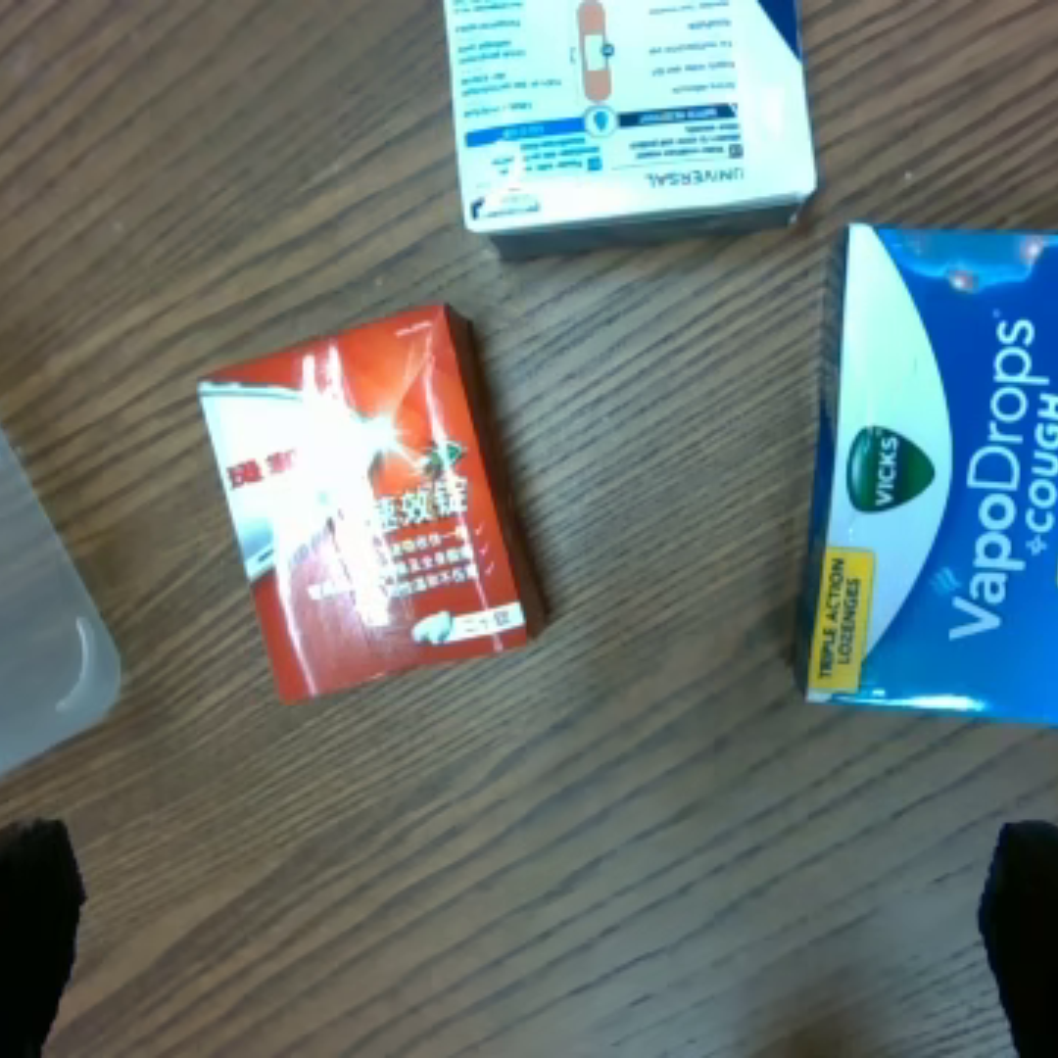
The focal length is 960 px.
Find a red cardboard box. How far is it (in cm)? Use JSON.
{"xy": [354, 445], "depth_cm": 23.7}
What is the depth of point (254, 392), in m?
0.241
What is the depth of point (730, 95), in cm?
21.4
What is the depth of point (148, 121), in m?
0.272
